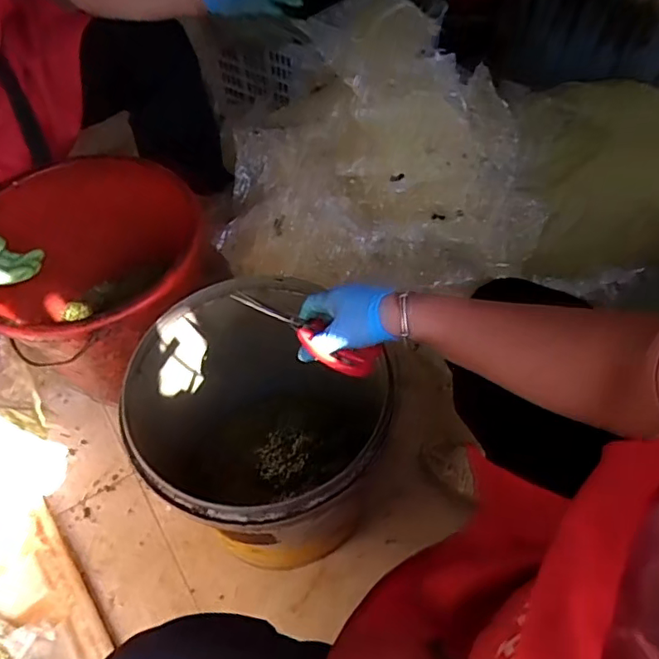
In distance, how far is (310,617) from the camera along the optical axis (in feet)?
2.85

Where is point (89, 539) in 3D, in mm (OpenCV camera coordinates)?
(-393, 345, 932)

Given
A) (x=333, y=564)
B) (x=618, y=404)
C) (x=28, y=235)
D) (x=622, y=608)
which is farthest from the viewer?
(x=28, y=235)

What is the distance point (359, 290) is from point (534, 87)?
86.5cm

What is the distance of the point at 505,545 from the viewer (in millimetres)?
552

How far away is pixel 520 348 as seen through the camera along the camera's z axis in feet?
1.51

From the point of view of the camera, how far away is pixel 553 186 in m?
0.97

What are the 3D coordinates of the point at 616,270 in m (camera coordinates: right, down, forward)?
(0.514, -0.106, 0.986)

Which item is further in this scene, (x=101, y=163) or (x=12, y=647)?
(x=101, y=163)

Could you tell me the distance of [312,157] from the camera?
0.95m

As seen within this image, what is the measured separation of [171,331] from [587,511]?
56.5cm

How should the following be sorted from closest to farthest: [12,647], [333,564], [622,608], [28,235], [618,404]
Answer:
1. [622,608]
2. [618,404]
3. [12,647]
4. [333,564]
5. [28,235]

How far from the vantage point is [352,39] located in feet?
2.69

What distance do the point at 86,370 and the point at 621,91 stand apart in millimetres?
1132

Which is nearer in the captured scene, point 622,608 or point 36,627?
point 622,608

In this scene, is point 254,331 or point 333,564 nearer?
point 254,331

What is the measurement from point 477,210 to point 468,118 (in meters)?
0.15

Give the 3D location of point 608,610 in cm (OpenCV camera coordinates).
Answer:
(12.2, 12.3, 24.0)

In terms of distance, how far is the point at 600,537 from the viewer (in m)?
0.27

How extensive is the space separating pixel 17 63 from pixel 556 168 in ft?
3.10

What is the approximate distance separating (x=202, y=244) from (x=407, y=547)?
0.63 meters

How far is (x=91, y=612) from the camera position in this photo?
0.84 metres

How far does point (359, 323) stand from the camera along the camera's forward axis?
1.750 ft
